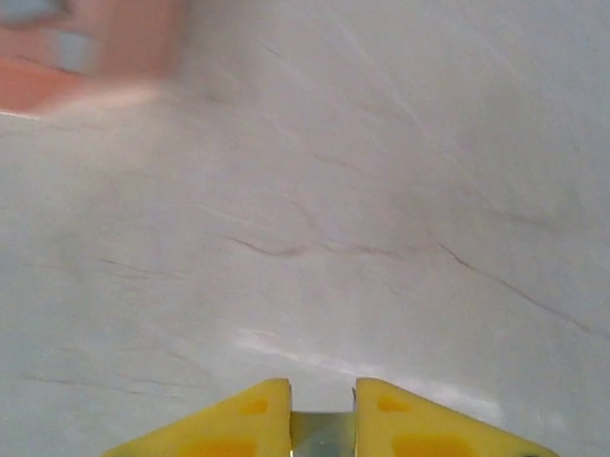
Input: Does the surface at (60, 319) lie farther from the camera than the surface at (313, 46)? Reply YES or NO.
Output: YES
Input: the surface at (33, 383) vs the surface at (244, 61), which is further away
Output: the surface at (33, 383)
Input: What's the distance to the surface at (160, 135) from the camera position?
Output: 16.2 cm
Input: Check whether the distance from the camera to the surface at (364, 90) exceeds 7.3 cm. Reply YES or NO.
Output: YES
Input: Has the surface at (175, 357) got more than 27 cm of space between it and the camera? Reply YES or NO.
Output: NO
